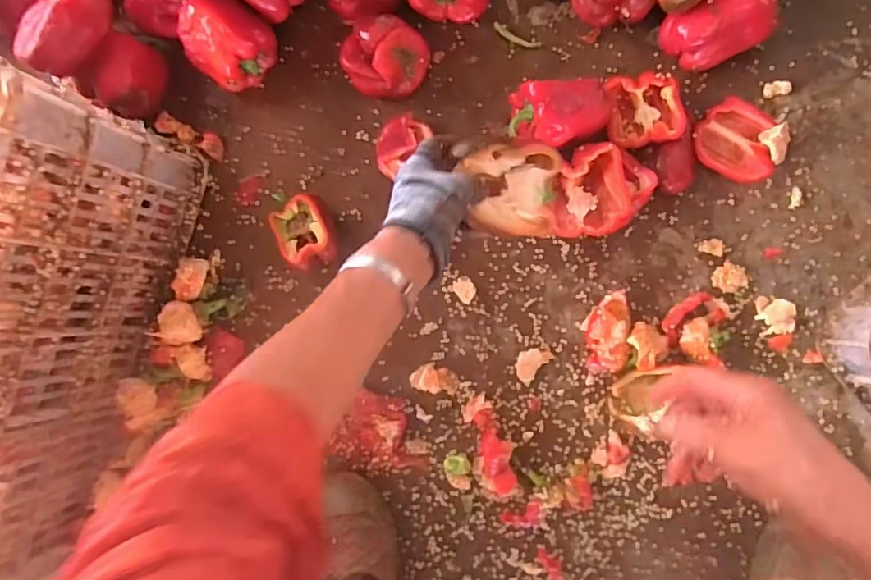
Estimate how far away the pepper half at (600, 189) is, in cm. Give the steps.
Opposite edges: (557, 184), (658, 184)
Real size ≈ 10.8 cm
Apparent size = 658 - 557 = 101 px
Focal length ≈ 560 px
Depth = focal length * real size / apparent size = 560 * 10.8 / 101 = 59.9 cm
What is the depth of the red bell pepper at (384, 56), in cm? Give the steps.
Opposite edges: (338, 56), (431, 56)
Real size ≈ 10.6 cm
Apparent size = 431 - 338 = 93 px
Depth = focal length * real size / apparent size = 560 * 10.6 / 93 = 63.8 cm
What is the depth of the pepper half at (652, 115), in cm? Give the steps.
Opposite edges: (607, 123), (688, 123)
Real size ≈ 8.9 cm
Apparent size = 688 - 607 = 81 px
Depth = focal length * real size / apparent size = 560 * 8.9 / 81 = 61.5 cm
